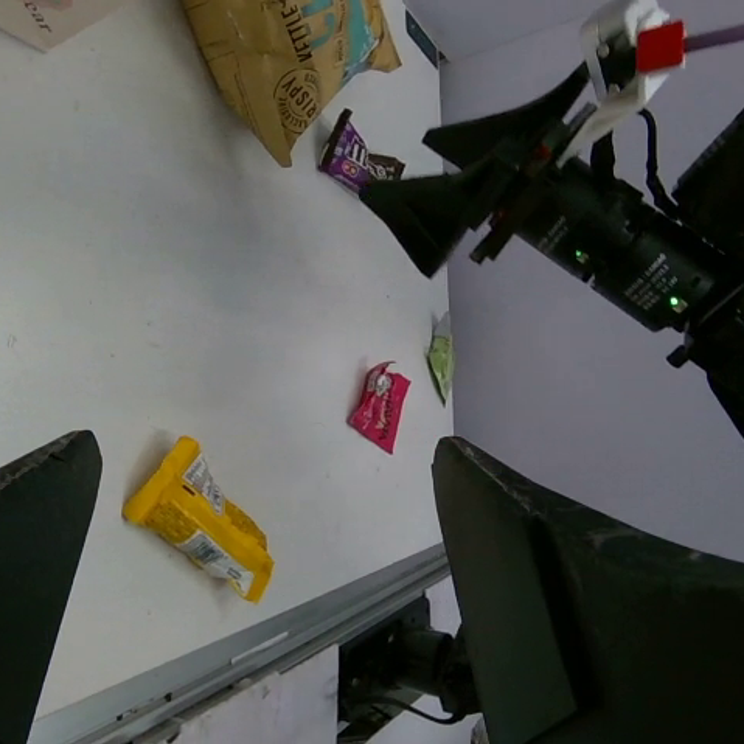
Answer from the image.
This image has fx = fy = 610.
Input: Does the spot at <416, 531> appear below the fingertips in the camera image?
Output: Yes.
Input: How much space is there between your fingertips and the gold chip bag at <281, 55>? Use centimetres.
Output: The separation between the fingertips and the gold chip bag at <281, 55> measures 37.7 centimetres.
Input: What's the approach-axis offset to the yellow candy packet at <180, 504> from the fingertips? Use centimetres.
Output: Along the tool axis, the yellow candy packet at <180, 504> sits beyond the tool tip by 10.0 centimetres.
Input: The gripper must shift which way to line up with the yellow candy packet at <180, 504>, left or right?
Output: Measured against the claw, the yellow candy packet at <180, 504> lies left.
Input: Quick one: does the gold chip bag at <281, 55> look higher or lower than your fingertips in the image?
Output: In the image, the gold chip bag at <281, 55> appears higher than the fingertips.
